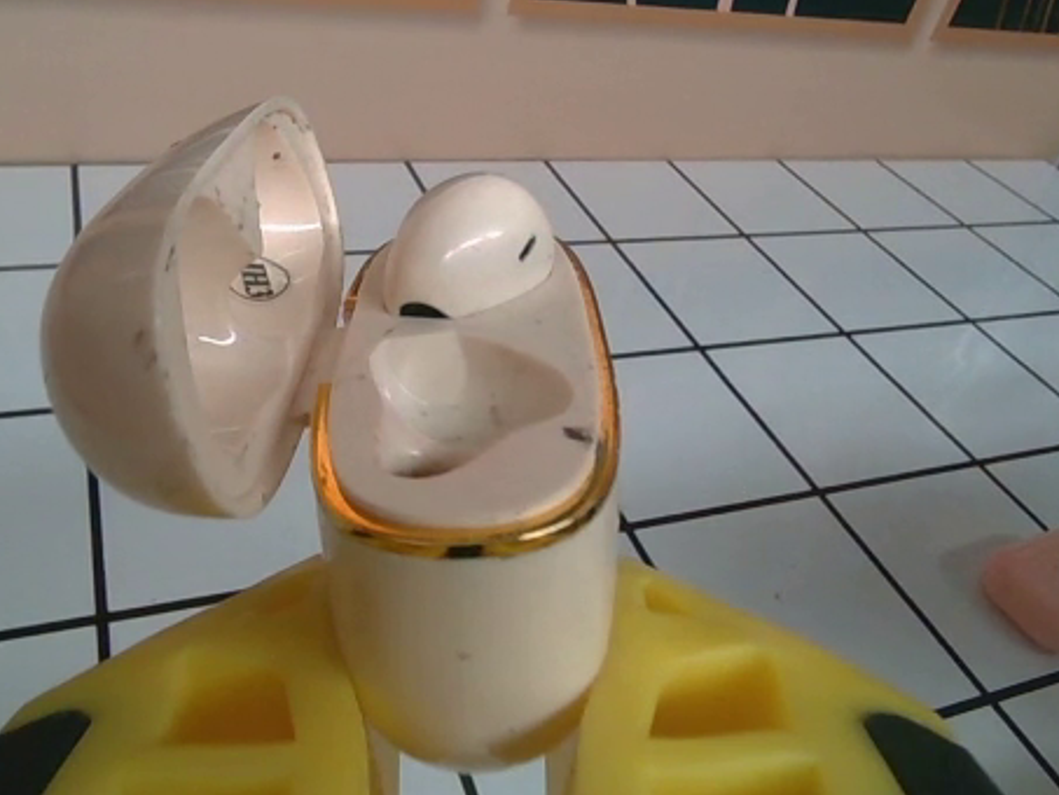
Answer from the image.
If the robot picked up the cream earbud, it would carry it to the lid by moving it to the left in the frame.
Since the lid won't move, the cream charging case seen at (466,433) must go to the left in the image to meet it.
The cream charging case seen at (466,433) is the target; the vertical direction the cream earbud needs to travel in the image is down.
